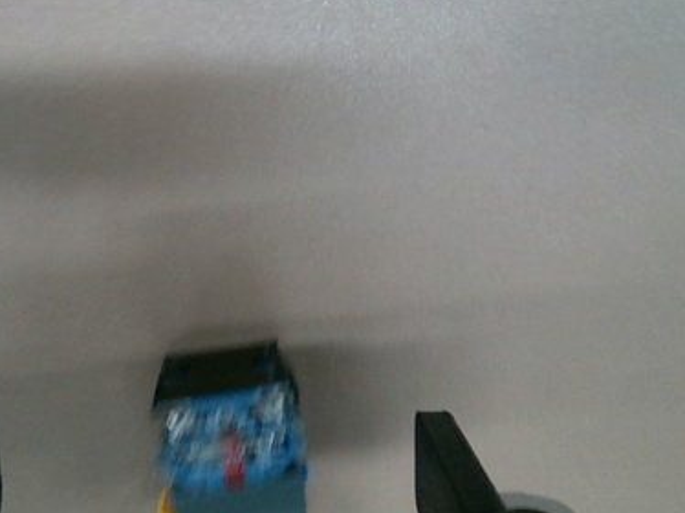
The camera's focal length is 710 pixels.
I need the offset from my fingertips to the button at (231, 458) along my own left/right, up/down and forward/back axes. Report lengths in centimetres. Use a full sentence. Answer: Expressed in the hand's own frame, the displacement to the button at (231, 458) is 0.6 centimetres to the right, 0.8 centimetres down and 0.0 centimetres back.
